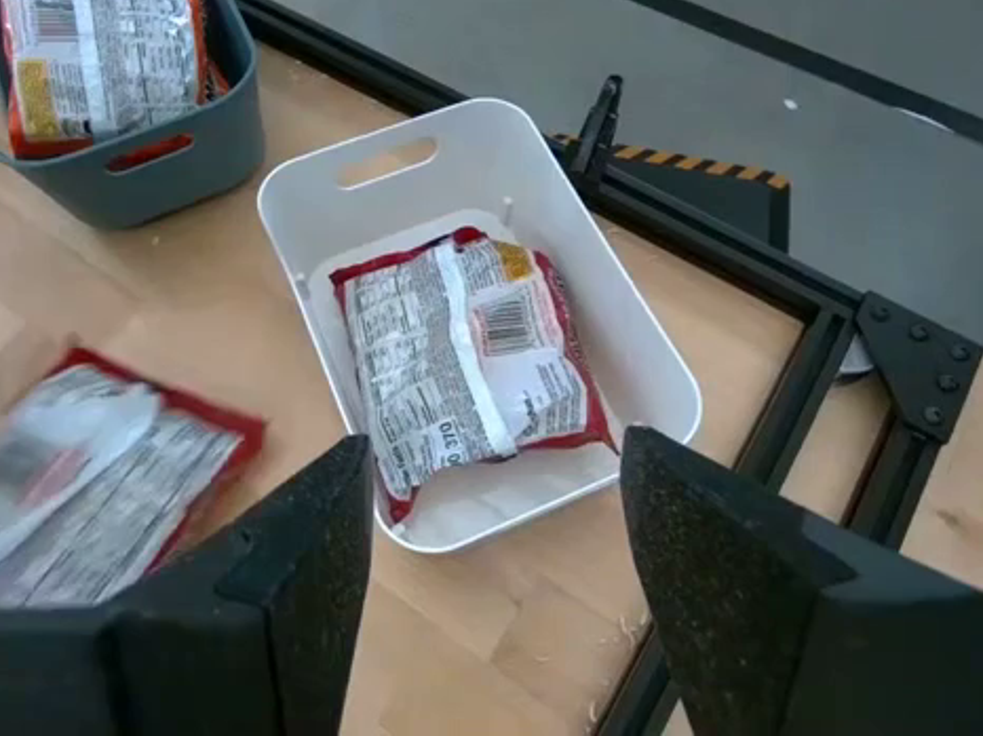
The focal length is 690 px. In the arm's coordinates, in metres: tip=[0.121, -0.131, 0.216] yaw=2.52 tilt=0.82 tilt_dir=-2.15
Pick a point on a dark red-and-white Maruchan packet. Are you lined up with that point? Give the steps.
Dark red-and-white Maruchan packet: pixel (479, 391)
Spot straight below the gripper: (474, 616)
Gap right in the image ~ 0.005 m
Gap up in the image ~ 0.091 m
Image right, in the arm's axes = (cos(yaw), sin(yaw)) = (cos(2.52), sin(2.52)) = (-0.813, 0.582)
Image up, in the arm's axes = (-sin(yaw), cos(yaw)) = (-0.582, -0.813)
Move = gap right * image right + gap up * image up = 0.005 * (-0.813, 0.582) + 0.091 * (-0.582, -0.813) = (-0.057, -0.071) m
New position = tip + move = (0.121, -0.131) + (-0.057, -0.071) = (0.064, -0.202) m
Distance to move = sqrt((-0.057)**2 + (-0.071)**2) = 0.091 m
Lined up (within 0.02 m)? 0.091 >= 0.02, so no
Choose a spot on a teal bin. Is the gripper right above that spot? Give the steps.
Teal bin: pixel (114, 199)
Spot straight below the gripper: (474, 616)
Gap right in the image ~ -0.191 m
Gap up in the image ~ 0.211 m
Image right, in the arm's axes = (cos(yaw), sin(yaw)) = (cos(2.52), sin(2.52)) = (-0.813, 0.582)
Image up, in the arm's axes = (-sin(yaw), cos(yaw)) = (-0.582, -0.813)
Move = gap right * image right + gap up * image up = -0.191 * (-0.813, 0.582) + 0.211 * (-0.582, -0.813) = (0.032, -0.283) m
New position = tip + move = (0.121, -0.131) + (0.032, -0.283) = (0.153, -0.414) m
Distance to move = sqrt(0.032**2 + (-0.283)**2) = 0.285 m
Lined up (within 0.02 m)? 0.285 >= 0.02, so no
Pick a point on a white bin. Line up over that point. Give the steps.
White bin: pixel (488, 184)
Spot straight below the gripper: (474, 616)
Gap right in the image ~ 0.014 m
Gap up in the image ~ 0.226 m
Image right, in the arm's axes = (cos(yaw), sin(yaw)) = (cos(2.52), sin(2.52)) = (-0.813, 0.582)
Image up, in the arm's axes = (-sin(yaw), cos(yaw)) = (-0.582, -0.813)
Move = gap right * image right + gap up * image up = 0.014 * (-0.813, 0.582) + 0.226 * (-0.582, -0.813) = (-0.143, -0.176) m
New position = tip + move = (0.121, -0.131) + (-0.143, -0.176) = (-0.022, -0.307) m
Distance to move = sqrt((-0.143)**2 + (-0.176)**2) = 0.227 m
Lined up to begin with (within 0.02 m)? 0.227 >= 0.02, so no
